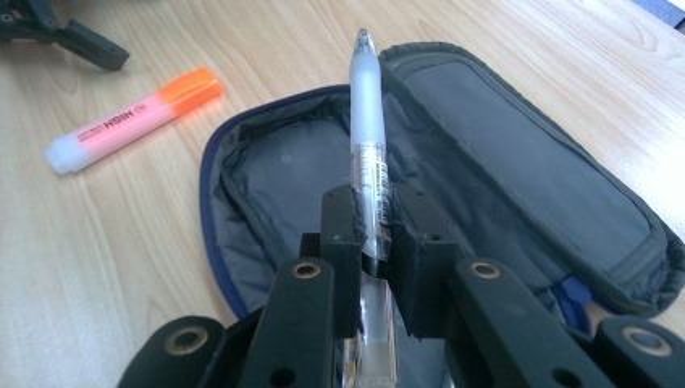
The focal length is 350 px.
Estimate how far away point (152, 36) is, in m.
0.297
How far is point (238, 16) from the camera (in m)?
0.314
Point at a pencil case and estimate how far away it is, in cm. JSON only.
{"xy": [543, 214], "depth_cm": 18.8}
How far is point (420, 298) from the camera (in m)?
0.077
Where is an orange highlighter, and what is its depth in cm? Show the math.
Position in the image: (84, 146)
Edge pixels: (51, 163), (215, 79)
Span in the image = √((215 − 51)² + (163 − 79)²) = 184 px
True span ≈ 11.8 cm
Distance = focal length × true span / span in the image = 350 × 11.8 / 184 = 22.4 cm
